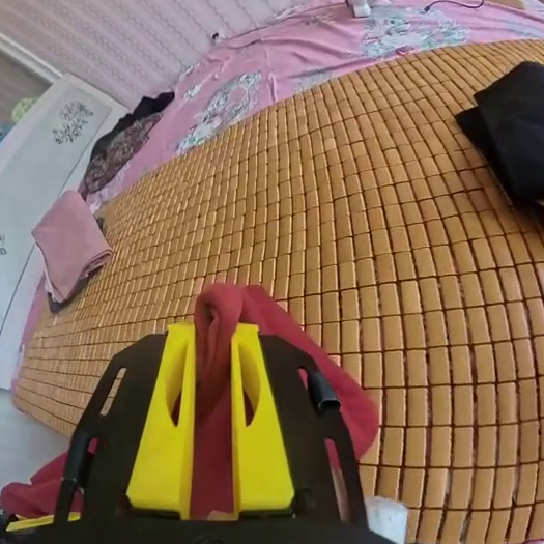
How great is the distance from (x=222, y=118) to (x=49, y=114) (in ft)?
3.995

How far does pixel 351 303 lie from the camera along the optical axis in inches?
12.99

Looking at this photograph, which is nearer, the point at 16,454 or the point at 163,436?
the point at 163,436

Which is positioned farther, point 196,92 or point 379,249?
point 196,92

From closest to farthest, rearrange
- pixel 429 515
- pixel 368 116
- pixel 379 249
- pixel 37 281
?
pixel 429 515 → pixel 379 249 → pixel 368 116 → pixel 37 281

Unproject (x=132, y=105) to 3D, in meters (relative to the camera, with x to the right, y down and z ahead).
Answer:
(-0.845, -1.138, 1.620)

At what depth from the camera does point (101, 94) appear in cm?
148.1

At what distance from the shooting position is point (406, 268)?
12.52 inches

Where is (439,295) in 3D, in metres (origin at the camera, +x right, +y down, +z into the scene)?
(0.180, 0.019, 0.288)

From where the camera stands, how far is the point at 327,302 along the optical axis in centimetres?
34.5

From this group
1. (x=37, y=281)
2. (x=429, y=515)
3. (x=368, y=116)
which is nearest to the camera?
(x=429, y=515)

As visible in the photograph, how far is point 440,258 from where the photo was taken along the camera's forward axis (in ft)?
1.001

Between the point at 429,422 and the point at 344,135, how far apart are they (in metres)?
0.443

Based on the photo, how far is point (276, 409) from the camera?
0.075 m

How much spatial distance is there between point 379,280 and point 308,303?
0.089 m

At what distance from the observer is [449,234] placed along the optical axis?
31.3 centimetres

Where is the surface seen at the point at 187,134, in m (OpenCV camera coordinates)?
(-0.248, -0.445, 0.853)

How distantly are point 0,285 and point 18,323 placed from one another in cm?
18.3

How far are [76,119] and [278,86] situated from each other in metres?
1.323

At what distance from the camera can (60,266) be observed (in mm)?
678

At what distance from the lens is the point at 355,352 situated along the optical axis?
301 millimetres

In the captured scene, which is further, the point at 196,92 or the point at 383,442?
the point at 196,92

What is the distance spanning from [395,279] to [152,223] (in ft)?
1.841
